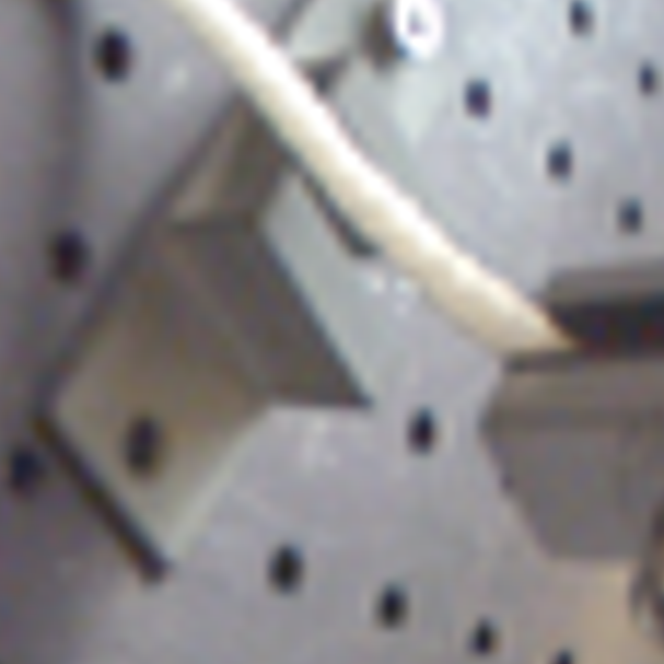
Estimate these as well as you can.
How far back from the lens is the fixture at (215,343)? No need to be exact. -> approx. 191mm
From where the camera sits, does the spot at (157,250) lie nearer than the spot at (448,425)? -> yes
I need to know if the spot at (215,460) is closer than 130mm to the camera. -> no
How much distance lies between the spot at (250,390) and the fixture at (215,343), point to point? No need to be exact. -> approx. 9mm
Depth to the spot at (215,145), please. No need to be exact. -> approx. 192mm
